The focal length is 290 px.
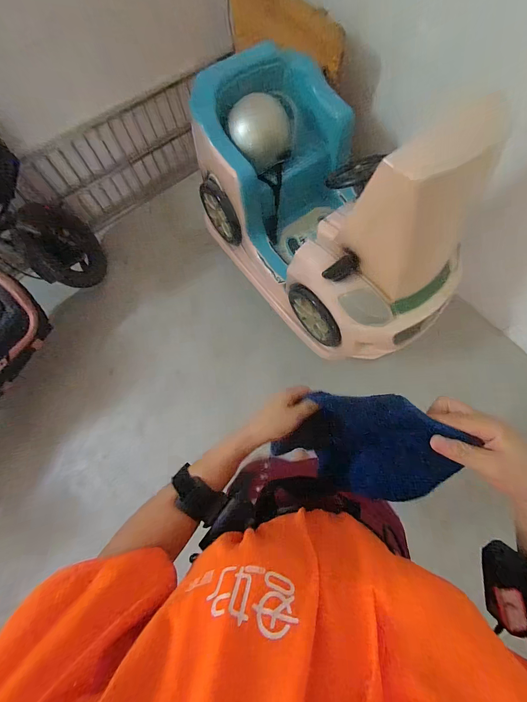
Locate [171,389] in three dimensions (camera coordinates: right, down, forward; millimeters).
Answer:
(-434, 178, 1396)

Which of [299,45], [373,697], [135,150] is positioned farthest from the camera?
[135,150]

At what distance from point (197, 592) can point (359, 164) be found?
970 millimetres

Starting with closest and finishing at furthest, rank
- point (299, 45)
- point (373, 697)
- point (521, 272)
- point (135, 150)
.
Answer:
point (373, 697), point (299, 45), point (521, 272), point (135, 150)

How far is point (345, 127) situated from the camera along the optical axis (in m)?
0.975

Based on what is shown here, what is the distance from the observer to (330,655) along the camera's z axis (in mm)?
166

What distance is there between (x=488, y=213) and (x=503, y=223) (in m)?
0.074

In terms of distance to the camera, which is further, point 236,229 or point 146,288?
point 146,288

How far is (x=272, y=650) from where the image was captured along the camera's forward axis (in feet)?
0.543

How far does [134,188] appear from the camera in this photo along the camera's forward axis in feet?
5.162

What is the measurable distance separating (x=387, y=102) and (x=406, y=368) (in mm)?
1233

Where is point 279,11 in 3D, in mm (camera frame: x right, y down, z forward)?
(58, -1192, 984)

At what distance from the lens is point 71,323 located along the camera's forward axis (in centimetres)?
135.6

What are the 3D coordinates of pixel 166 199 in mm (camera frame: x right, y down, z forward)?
(-522, -825, 1559)

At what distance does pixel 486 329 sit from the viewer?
136.8cm

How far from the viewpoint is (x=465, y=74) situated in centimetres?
100.6

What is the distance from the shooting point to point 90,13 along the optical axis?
1.135 m

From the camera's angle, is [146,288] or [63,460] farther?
[146,288]

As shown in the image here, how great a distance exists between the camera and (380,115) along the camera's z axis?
1.211 m

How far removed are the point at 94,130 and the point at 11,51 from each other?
332 mm

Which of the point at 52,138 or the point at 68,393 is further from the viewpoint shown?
the point at 68,393

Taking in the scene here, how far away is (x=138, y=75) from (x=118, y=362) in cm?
136.9

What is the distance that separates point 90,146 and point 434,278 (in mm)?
1598
